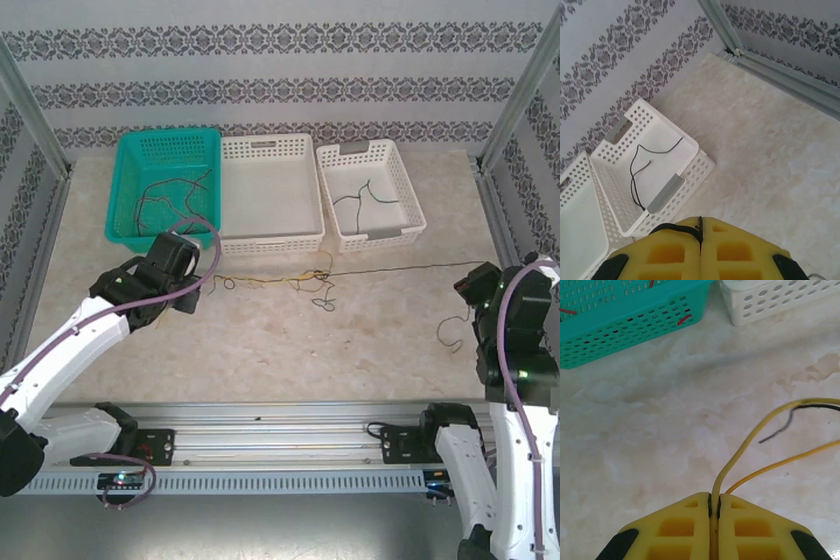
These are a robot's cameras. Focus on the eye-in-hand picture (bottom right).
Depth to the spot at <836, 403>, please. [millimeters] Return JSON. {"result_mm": 241}
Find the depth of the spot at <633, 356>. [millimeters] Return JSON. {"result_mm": 292}
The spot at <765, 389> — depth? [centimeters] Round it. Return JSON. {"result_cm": 26}
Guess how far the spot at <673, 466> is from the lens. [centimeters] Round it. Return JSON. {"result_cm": 26}
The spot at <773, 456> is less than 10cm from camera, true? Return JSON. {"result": false}
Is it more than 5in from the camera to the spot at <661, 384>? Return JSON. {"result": true}
